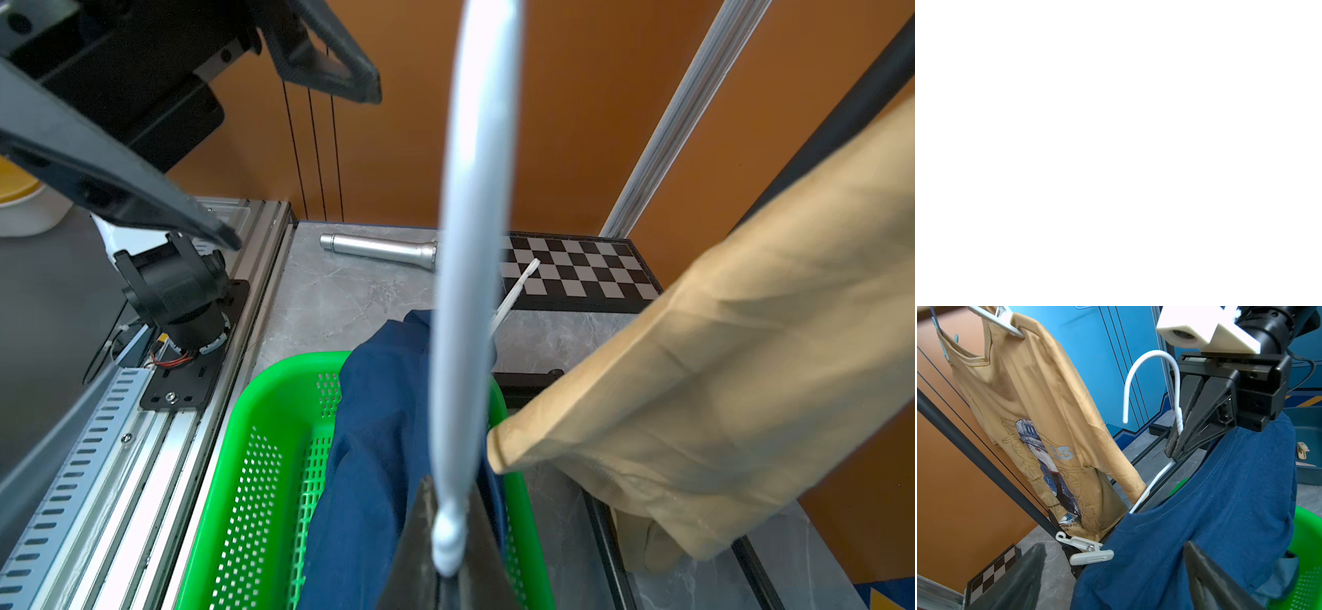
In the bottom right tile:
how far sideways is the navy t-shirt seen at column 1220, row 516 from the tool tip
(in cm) right by 13.4 centimeters
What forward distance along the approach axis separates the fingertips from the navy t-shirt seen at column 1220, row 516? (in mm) 99 millimeters
